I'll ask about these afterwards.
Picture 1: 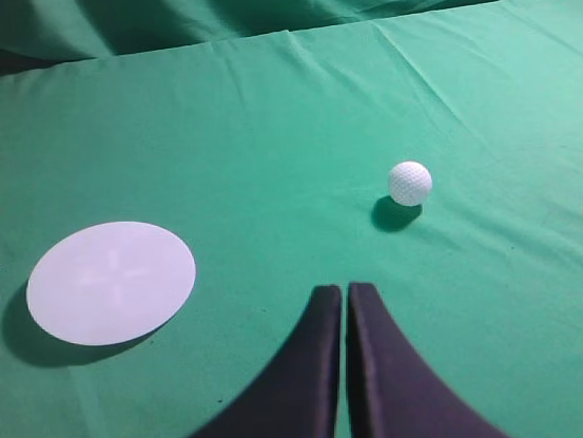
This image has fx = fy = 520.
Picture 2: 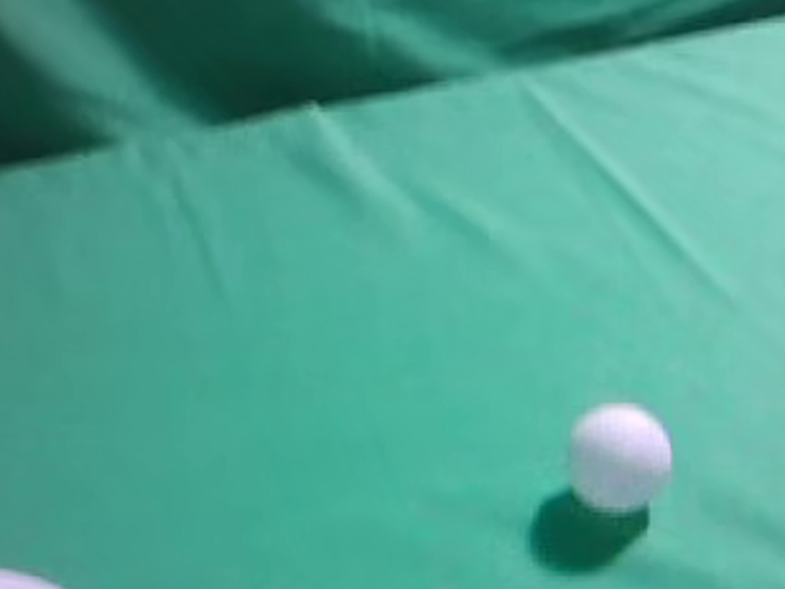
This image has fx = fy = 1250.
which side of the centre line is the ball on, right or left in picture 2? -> right
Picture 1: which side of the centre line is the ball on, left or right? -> right
